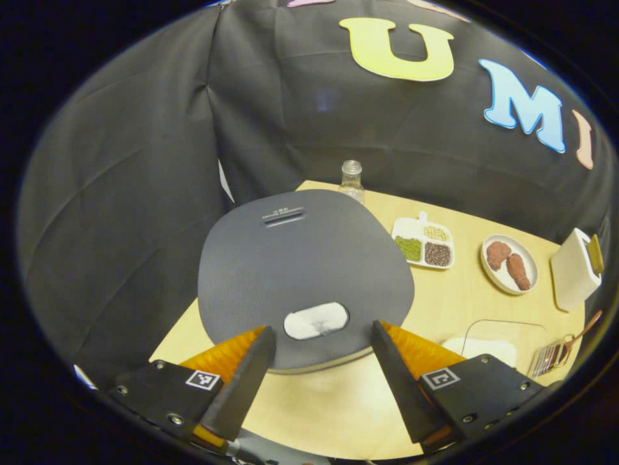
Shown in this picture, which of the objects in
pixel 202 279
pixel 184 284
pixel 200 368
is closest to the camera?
pixel 200 368

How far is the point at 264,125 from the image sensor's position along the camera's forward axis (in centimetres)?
62.9

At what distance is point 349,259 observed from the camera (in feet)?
0.673

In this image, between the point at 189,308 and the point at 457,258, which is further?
the point at 457,258

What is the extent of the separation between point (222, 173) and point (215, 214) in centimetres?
20.1

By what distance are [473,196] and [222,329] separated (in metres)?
0.762

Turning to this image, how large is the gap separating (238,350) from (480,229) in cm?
69.8

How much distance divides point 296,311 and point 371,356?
226mm

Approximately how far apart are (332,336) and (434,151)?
2.026 feet

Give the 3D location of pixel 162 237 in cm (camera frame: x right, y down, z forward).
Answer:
(-54.2, 1.5, 61.6)

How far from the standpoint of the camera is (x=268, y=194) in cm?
82.6

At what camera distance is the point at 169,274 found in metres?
0.663

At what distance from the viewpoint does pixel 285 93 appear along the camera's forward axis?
521 mm

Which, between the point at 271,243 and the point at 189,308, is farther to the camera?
the point at 189,308

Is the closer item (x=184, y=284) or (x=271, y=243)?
(x=271, y=243)

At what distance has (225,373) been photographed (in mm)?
77

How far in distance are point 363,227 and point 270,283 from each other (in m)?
0.128

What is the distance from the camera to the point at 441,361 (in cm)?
7.3

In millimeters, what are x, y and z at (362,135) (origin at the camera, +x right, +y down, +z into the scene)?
(156, -336, 550)

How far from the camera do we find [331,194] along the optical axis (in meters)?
0.290

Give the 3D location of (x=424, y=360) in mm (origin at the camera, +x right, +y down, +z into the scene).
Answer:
(62, 81, 79)

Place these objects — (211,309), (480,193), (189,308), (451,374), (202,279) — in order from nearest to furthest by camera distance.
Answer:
(451,374), (211,309), (202,279), (189,308), (480,193)

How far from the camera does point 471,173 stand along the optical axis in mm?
473
